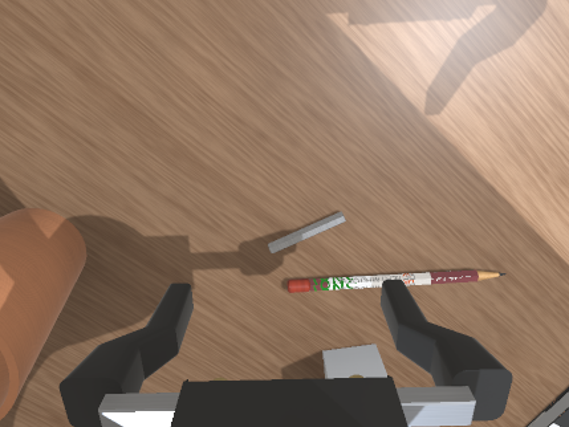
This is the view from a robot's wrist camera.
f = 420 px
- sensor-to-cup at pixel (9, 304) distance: 148 mm
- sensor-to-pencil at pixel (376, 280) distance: 231 mm
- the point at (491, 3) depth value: 185 mm
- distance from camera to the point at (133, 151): 202 mm
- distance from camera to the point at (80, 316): 236 mm
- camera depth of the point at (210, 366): 255 mm
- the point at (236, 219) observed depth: 219 mm
